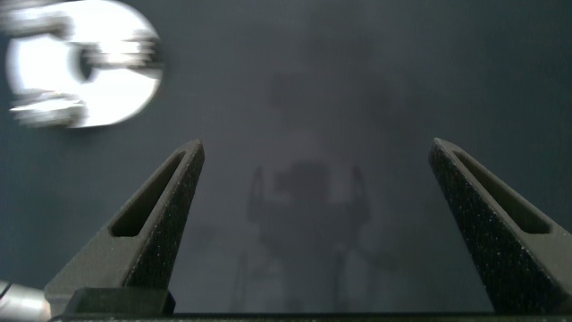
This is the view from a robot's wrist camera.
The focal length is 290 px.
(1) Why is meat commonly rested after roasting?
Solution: Resting helps the meat retain its juices when it is sliced.
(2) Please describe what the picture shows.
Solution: Two dark gripper fingers extend over a dark, faintly reflective surface, with a blurry white disc bearing shiny metallic pieces at the upper left and part of another shiny object at the lower left.
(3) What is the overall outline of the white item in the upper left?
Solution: Round
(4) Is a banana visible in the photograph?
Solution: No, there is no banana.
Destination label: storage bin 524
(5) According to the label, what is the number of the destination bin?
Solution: 524
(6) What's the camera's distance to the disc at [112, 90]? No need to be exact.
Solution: 32 cm
